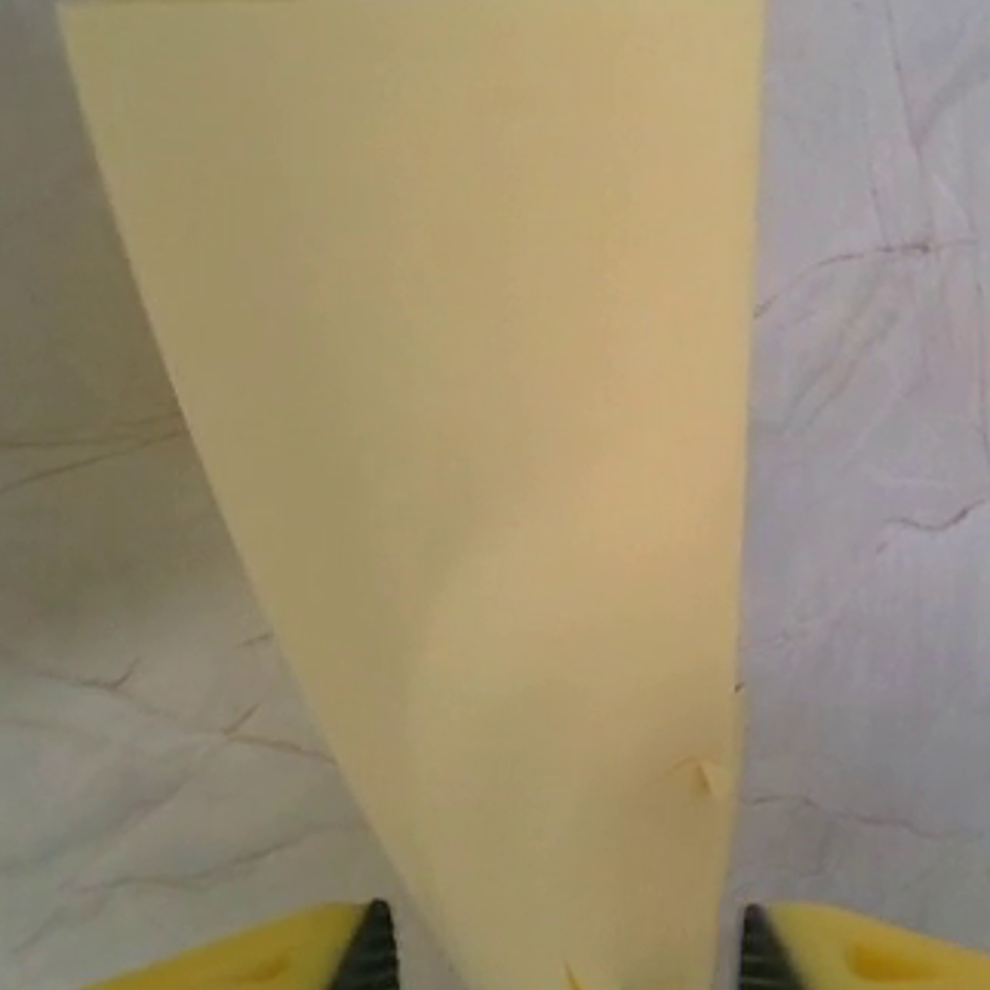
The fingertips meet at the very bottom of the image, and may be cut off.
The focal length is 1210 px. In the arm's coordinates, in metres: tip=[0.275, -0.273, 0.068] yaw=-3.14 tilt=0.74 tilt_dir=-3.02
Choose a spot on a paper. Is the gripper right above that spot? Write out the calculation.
Paper: pixel (481, 382)
Going straight down, the gripper lands at: (242, 713)
Offset right in the picture ≈ 0.027 m
Offset up in the picture ≈ 0.033 m
Picture right, in the arm's axes = (cos(yaw), sin(yaw)) = (cos(-3.14), sin(-3.14)) = (-1.000, -0.002)
Picture up, in the arm's axes = (-sin(yaw), cos(yaw)) = (0.002, -1.000)
Move = offset right · picture right + offset up · picture up = 0.027 · (-1.000, -0.002) + 0.033 · (0.002, -1.000) = (-0.027, -0.033) m
Goal = tip + move = (0.275, -0.273) + (-0.027, -0.033) = (0.248, -0.306) m
Length of the move = √((-0.027)² + (-0.033)²) = 0.043 m
Lined up (within 0.02 m)? 0.043 ≥ 0.02, so no
